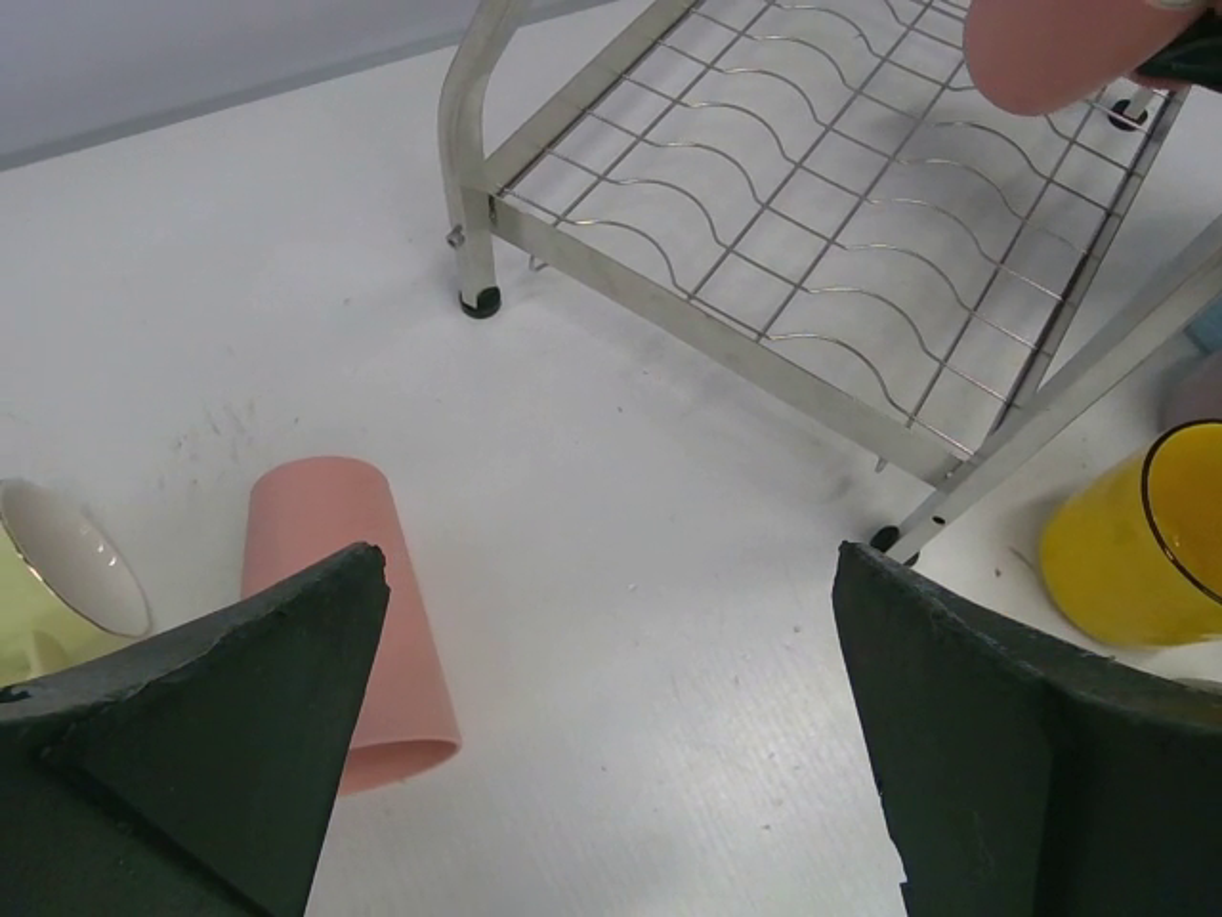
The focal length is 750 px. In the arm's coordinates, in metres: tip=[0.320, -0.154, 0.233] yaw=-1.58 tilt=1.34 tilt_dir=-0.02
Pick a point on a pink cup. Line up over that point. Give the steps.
Pink cup: at (316, 505)
Spot straight below the gripper: (588, 713)
Offset right in the image: about -0.116 m
Offset up in the image: about 0.070 m
Image right, in the arm's axes = (cos(yaw), sin(yaw)) = (cos(-1.58), sin(-1.58)) = (-0.009, -1.000)
Image up, in the arm's axes = (-sin(yaw), cos(yaw)) = (1.000, -0.009)
Move = offset right * image right + offset up * image up = -0.116 * (-0.009, -1.000) + 0.070 * (1.000, -0.009) = (0.071, 0.115) m
Target = tip + move = (0.320, -0.154) + (0.071, 0.115) = (0.391, -0.039) m
Length of the move = sqrt(0.071^2 + 0.115^2) = 0.135 m
Already lined up (within 0.02 m)? 0.135 >= 0.02, so no
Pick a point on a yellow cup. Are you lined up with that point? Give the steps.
Yellow cup: at (1131, 553)
Spot straight below the gripper: (588, 713)
Offset right in the image: about 0.223 m
Offset up in the image: about 0.057 m
Image right, in the arm's axes = (cos(yaw), sin(yaw)) = (cos(-1.58), sin(-1.58)) = (-0.009, -1.000)
Image up, in the arm's axes = (-sin(yaw), cos(yaw)) = (1.000, -0.009)
Move = offset right * image right + offset up * image up = 0.223 * (-0.009, -1.000) + 0.057 * (1.000, -0.009) = (0.055, -0.224) m
Target = tip + move = (0.320, -0.154) + (0.055, -0.224) = (0.375, -0.378) m
Length of the move = sqrt(0.055^2 + (-0.224)^2) = 0.231 m
Lined up (within 0.02 m)? 0.231 >= 0.02, so no
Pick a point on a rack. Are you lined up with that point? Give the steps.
Rack: at (787, 180)
Spot straight below the gripper: (588, 713)
Offset right in the image: about 0.116 m
Offset up in the image: about 0.320 m
Image right, in the arm's axes = (cos(yaw), sin(yaw)) = (cos(-1.58), sin(-1.58)) = (-0.009, -1.000)
Image up, in the arm's axes = (-sin(yaw), cos(yaw)) = (1.000, -0.009)
Move = offset right * image right + offset up * image up = 0.116 * (-0.009, -1.000) + 0.320 * (1.000, -0.009) = (0.319, -0.119) m
Target = tip + move = (0.320, -0.154) + (0.319, -0.119) = (0.639, -0.273) m
Length of the move = sqrt(0.319^2 + (-0.119)^2) = 0.340 m
Lined up (within 0.02 m)? 0.340 >= 0.02, so no
